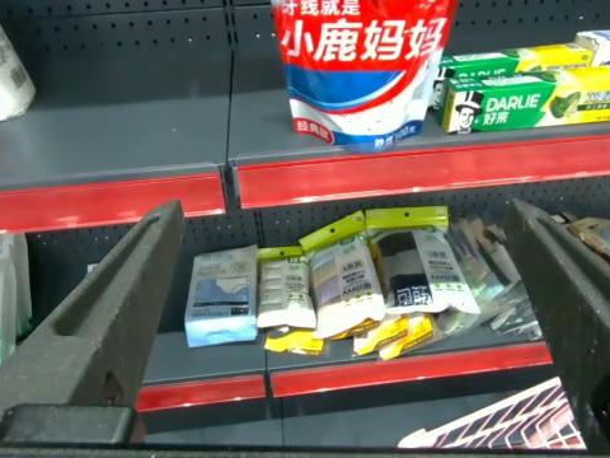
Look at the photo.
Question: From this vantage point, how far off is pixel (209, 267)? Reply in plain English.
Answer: From the viewpoint of this photo, pixel (209, 267) is 76.8 cm away.

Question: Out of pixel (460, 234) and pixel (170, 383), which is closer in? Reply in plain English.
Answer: Of pixel (460, 234) and pixel (170, 383), the shallower in depth is pixel (170, 383).

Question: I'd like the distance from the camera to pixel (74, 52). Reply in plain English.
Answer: The distance from the camera to pixel (74, 52) is 57.3 cm.

